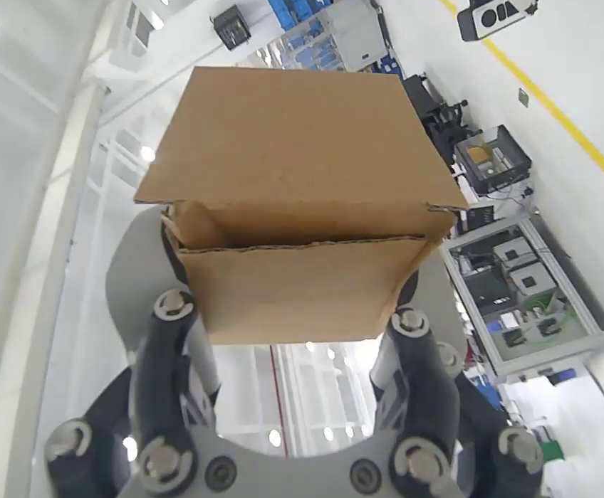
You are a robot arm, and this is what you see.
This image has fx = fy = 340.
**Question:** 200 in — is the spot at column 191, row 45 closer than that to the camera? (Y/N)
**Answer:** N

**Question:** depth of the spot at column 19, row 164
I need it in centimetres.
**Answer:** 631.9 cm

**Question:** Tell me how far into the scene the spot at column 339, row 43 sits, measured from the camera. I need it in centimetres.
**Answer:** 566.3 cm

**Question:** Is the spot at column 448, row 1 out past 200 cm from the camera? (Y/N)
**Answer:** Y

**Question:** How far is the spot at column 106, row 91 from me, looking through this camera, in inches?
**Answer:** 307.7 in

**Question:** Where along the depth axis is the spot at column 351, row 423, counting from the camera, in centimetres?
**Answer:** 896.1 cm

